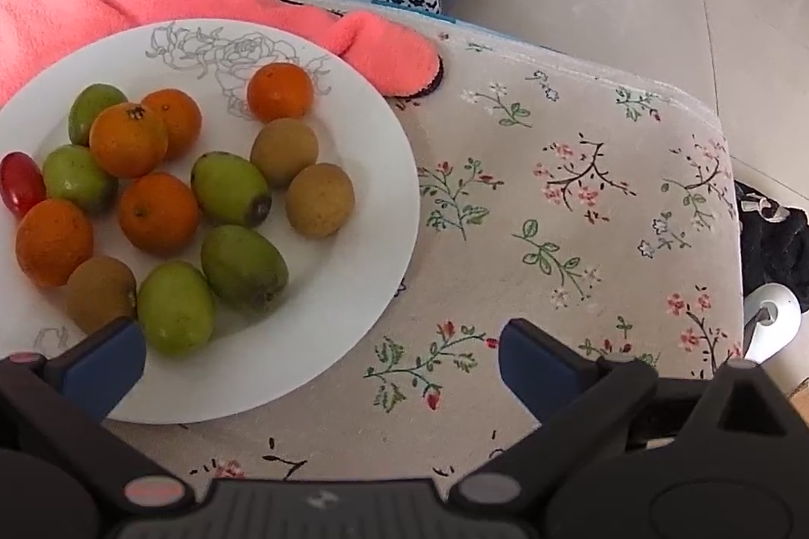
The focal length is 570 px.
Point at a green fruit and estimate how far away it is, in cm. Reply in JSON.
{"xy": [173, 298], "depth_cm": 18.8}
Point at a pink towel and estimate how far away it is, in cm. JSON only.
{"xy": [29, 19], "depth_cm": 29.2}
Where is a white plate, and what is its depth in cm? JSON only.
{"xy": [343, 277], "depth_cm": 21.6}
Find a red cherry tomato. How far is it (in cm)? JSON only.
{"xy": [21, 184], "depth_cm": 21.9}
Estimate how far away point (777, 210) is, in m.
0.573
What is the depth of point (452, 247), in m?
0.242
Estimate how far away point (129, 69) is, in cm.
27.7
